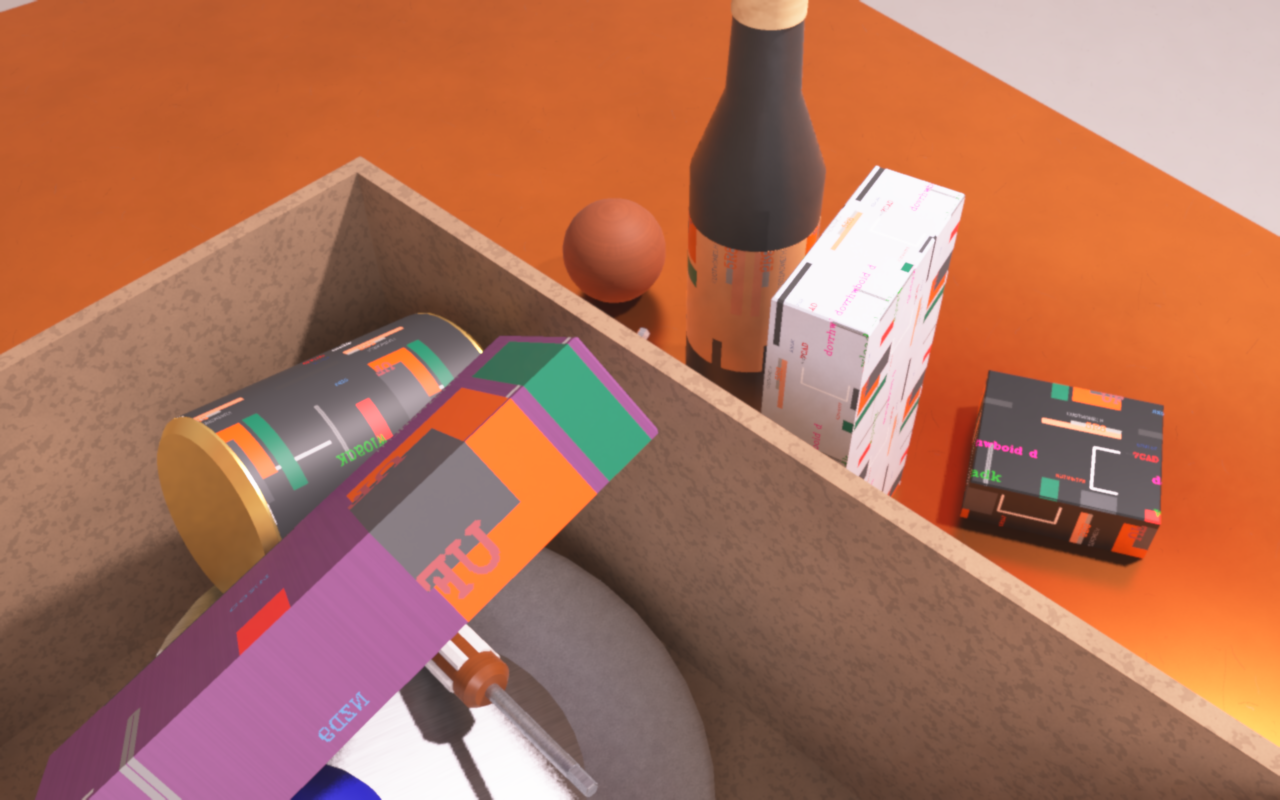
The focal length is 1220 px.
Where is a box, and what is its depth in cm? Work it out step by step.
Location: (1066, 464)
Opposite edges: (972, 445), (1161, 483)
Span in the image = √((1161 − 972)² + (483 − 445)²) = 193 px
True span ≈ 8.5 cm
Depth = focal length × true span / span in the image = 1220 × 8.5 / 193 = 53.7 cm
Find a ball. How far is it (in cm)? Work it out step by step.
Location: (614, 250)
Opposite edges: (591, 203), (637, 296)
Span in the image = √((637 − 591)² + (296 − 203)²) = 104 px
True span ≈ 5.5 cm
Depth = focal length × true span / span in the image = 1220 × 5.5 / 104 = 64.5 cm
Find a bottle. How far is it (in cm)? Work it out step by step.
Location: (751, 197)
Opposite edges: (689, 203), (821, 207)
Span in the image = √((821 − 689)² + (207 − 203)²) = 132 px
True span ≈ 5.7 cm
Depth = focal length × true span / span in the image = 1220 × 5.7 / 132 = 52.7 cm
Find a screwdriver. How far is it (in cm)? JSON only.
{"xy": [487, 686], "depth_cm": 43.4}
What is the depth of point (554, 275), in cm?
70.2
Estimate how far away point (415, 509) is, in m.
0.308
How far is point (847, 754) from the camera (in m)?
0.468
